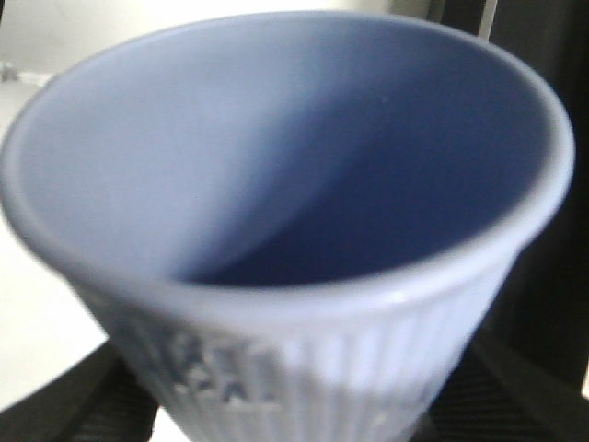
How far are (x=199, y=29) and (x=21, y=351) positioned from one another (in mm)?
374

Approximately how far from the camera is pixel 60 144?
0.08 meters

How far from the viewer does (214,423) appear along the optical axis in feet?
0.23

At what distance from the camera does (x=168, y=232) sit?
10.9cm

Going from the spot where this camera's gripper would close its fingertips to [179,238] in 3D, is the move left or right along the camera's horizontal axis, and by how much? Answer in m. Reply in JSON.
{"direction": "left", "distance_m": 0.030}

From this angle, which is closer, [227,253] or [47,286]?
[227,253]

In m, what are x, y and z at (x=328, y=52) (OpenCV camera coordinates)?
(0.007, -0.037, 0.104)

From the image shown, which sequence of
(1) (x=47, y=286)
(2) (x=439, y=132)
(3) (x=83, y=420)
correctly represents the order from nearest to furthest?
(3) (x=83, y=420) → (2) (x=439, y=132) → (1) (x=47, y=286)

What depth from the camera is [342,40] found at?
0.10 meters

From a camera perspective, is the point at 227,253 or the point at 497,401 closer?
the point at 497,401

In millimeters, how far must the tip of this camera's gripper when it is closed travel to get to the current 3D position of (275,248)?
26

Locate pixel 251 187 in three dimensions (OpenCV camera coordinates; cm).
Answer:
(-1.3, -0.7, 12.3)

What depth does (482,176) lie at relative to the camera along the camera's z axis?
82 mm

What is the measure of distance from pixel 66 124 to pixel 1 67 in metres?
0.34

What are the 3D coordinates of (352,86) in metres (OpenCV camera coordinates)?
(0.013, -0.029, 0.105)

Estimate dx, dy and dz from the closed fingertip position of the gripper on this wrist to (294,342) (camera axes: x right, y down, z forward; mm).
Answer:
(-1, -17, -66)

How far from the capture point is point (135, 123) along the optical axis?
3.79 inches

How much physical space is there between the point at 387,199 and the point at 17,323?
14.61 inches

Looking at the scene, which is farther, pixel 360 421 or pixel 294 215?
pixel 294 215

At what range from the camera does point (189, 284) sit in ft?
0.38

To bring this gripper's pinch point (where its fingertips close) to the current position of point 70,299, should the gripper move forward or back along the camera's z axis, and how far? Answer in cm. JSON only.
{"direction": "forward", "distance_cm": 25.2}

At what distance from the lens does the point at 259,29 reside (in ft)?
0.34

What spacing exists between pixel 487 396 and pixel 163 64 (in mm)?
89

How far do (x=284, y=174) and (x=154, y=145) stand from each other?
36 mm

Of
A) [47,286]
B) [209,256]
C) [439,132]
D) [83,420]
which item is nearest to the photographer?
[83,420]

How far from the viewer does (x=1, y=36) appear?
347 mm

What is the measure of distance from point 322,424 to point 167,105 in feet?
0.24
